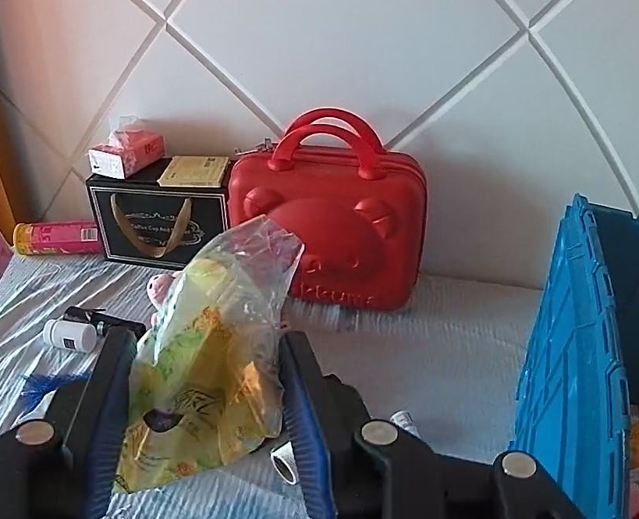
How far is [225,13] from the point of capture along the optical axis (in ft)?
2.308

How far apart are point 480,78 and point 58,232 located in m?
0.839

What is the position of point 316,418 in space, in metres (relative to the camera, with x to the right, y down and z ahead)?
(0.000, 0.029, 0.086)

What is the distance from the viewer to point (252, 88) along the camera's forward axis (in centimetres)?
77.3

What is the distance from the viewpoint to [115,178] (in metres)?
0.781

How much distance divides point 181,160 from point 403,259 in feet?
1.378

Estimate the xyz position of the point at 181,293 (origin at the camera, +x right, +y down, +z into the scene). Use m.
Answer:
(-0.036, 0.009, 0.121)

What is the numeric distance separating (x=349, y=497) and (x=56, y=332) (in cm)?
72.7

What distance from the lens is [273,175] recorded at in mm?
685

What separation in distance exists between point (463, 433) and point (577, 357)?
1.029 feet

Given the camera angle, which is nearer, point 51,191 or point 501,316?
point 501,316

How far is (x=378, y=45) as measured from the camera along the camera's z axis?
0.688m

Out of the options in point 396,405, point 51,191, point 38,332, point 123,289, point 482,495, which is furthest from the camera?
point 51,191

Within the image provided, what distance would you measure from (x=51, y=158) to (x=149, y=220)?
14.90 inches

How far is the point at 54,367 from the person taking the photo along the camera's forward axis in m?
0.652

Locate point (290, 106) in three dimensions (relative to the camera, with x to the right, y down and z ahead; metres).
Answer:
(-0.043, -0.255, 0.778)

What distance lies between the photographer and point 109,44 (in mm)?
772

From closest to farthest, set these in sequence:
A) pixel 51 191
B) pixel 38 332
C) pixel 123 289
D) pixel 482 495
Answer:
pixel 482 495, pixel 38 332, pixel 123 289, pixel 51 191

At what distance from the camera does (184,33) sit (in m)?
0.736

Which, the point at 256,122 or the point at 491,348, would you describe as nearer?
the point at 491,348

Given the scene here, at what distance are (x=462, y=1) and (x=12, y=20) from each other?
0.882 metres

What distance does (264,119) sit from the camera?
0.801 meters

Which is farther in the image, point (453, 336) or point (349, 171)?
point (453, 336)
